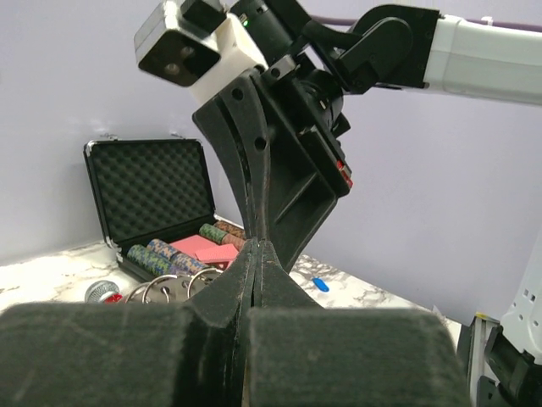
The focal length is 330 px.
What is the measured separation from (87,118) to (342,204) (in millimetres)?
578

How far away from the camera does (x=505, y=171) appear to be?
622 mm

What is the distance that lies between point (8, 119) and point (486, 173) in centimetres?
85.4

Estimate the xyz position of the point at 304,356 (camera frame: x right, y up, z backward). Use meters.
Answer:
(0.003, -0.014, -0.031)

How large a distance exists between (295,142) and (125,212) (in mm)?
565

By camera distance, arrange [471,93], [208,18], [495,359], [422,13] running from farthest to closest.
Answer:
1. [495,359]
2. [471,93]
3. [422,13]
4. [208,18]

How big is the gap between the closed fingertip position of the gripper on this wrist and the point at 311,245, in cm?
73.5

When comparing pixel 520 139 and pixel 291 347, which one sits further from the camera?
pixel 520 139

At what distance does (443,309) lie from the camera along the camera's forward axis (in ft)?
2.413

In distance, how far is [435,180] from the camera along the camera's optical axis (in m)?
0.691

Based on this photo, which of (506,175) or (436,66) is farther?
(506,175)

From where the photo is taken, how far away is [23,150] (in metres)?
0.563

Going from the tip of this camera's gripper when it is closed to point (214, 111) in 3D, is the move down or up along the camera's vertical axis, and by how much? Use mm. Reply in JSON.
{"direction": "up", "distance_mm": 79}

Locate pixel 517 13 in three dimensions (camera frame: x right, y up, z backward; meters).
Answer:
(0.403, 0.320, -0.542)

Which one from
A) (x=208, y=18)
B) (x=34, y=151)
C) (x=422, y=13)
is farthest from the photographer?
(x=34, y=151)

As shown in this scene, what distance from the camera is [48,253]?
2.122 ft

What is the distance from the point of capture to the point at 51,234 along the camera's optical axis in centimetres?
65.1

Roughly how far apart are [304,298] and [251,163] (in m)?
0.124

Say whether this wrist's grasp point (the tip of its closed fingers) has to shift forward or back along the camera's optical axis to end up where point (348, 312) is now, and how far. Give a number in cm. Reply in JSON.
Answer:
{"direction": "back", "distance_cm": 11.6}

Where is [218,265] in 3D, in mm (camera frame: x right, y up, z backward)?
(-112, -118, -672)

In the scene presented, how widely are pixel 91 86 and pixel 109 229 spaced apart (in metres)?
0.271

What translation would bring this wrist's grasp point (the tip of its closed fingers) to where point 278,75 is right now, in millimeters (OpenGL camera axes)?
(9, 99, -54)

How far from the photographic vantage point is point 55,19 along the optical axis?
53.7cm

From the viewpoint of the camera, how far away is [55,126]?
23.28 inches

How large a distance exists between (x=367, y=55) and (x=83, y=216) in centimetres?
66.3

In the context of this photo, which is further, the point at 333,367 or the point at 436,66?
the point at 436,66

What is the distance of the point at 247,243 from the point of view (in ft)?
0.466
